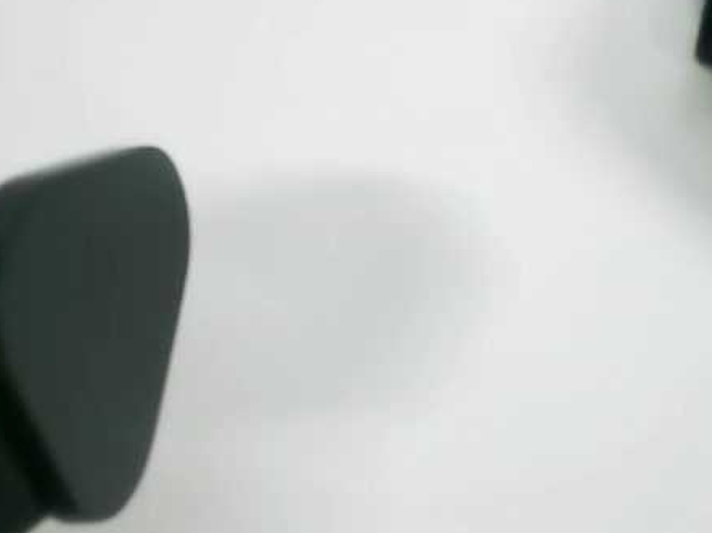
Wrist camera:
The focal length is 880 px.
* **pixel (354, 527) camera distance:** 17.1 centimeters
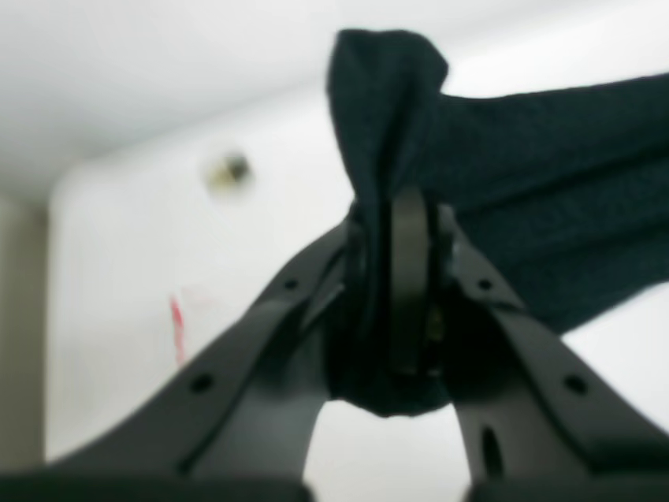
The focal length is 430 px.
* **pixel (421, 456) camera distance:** 35.0 centimeters
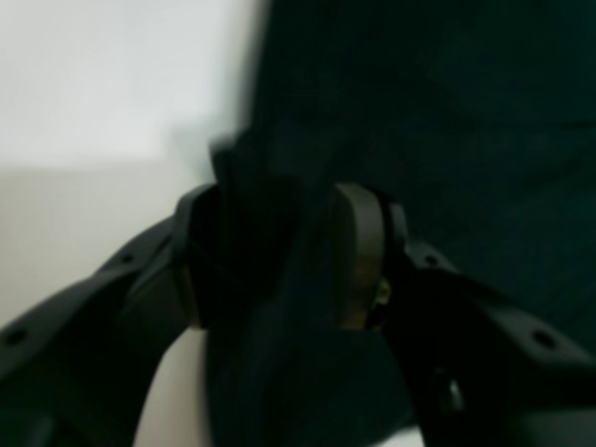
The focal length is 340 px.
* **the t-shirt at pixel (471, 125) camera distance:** 14.3 centimeters
